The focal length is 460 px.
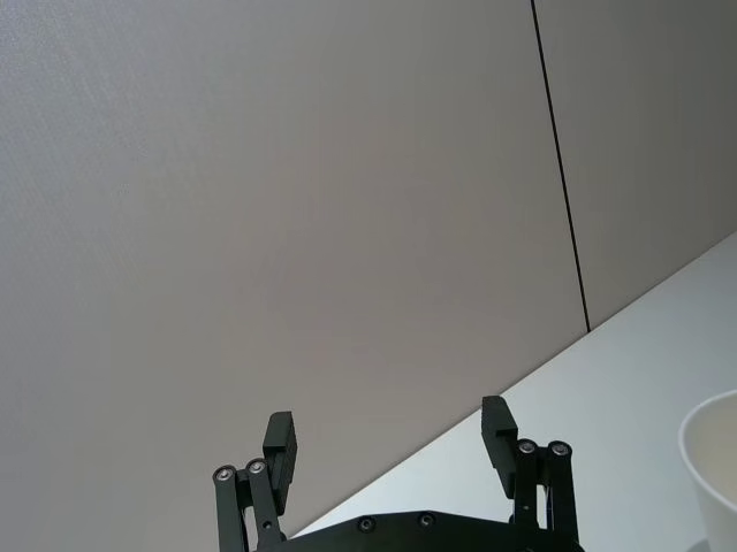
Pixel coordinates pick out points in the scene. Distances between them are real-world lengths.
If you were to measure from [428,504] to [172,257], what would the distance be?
0.886ft

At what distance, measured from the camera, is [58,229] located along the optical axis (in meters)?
0.27

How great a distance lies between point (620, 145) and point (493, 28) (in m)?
0.21

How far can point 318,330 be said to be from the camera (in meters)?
0.35

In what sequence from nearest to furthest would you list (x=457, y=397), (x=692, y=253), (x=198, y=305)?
(x=198, y=305)
(x=457, y=397)
(x=692, y=253)

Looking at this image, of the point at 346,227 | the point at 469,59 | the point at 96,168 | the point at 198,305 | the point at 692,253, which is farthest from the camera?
the point at 692,253

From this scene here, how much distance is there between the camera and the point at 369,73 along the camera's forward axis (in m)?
0.34

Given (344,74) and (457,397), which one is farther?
(457,397)

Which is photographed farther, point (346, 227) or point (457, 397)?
point (457, 397)

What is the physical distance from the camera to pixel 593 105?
0.46 metres

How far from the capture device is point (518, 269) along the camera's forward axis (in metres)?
0.45

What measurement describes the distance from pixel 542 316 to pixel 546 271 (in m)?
0.05

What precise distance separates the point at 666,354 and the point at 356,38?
41.3 cm

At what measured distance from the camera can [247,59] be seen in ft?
0.99

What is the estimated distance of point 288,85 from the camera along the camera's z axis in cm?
31.9

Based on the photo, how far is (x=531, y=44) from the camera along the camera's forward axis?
1.364ft

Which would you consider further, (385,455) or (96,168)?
(385,455)

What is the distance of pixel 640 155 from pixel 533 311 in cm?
22.7

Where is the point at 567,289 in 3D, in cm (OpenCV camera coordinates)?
(21.1, 2.2, 48.5)

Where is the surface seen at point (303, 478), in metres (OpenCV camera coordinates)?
(-0.054, 0.170, 0.364)

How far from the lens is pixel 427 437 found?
42.1 centimetres

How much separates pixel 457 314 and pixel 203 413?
23.0 cm

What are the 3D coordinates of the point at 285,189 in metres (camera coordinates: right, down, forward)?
(-0.062, -0.058, 0.328)
